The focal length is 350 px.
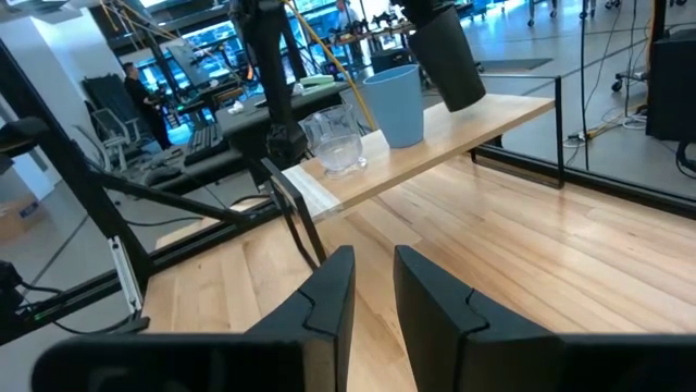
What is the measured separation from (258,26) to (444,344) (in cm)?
65.8

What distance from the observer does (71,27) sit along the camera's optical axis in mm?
3723

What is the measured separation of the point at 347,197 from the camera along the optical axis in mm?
438

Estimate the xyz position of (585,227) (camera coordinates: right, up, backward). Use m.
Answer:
(0.327, -0.040, -0.476)

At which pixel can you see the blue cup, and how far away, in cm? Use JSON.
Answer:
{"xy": [396, 103], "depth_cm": 48.7}

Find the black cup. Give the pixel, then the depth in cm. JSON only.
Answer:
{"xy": [446, 49], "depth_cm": 50.3}

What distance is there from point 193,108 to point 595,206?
10.968 ft

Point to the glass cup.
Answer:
[334,142]

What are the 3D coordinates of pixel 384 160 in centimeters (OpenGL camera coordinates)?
(5.5, 5.3, -50.4)

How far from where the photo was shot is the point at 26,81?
554 mm

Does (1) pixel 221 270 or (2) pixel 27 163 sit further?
(2) pixel 27 163

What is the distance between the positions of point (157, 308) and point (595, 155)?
233.4cm

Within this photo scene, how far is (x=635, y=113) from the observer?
227.5 cm

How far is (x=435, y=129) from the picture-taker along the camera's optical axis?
1.817 feet

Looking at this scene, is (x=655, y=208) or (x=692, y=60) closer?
(x=655, y=208)

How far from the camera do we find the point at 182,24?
3.932 m

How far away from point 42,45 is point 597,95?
205.47 inches

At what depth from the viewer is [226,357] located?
0.109 feet

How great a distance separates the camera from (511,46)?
417.2cm

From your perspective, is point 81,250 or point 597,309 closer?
point 597,309
